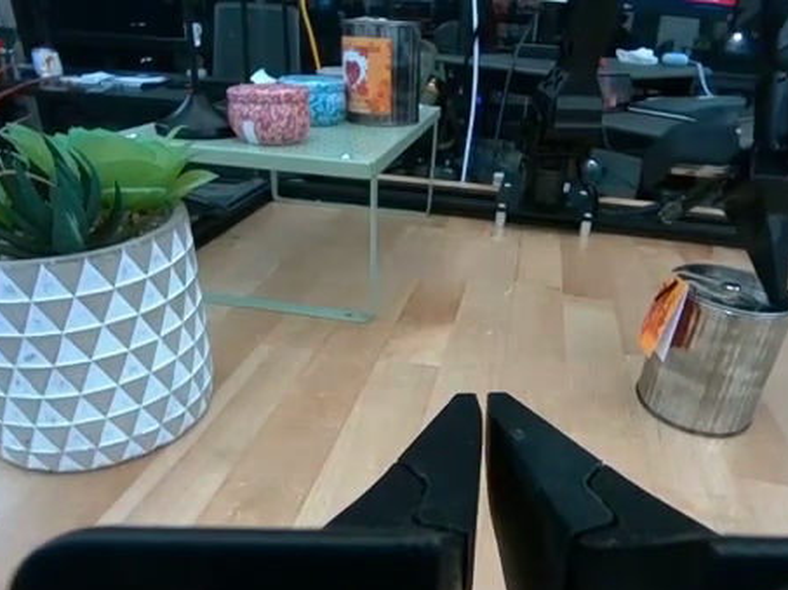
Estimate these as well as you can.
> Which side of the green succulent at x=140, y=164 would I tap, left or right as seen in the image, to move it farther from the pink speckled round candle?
right
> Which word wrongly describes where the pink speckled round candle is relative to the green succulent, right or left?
left
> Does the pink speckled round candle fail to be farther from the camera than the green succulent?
no
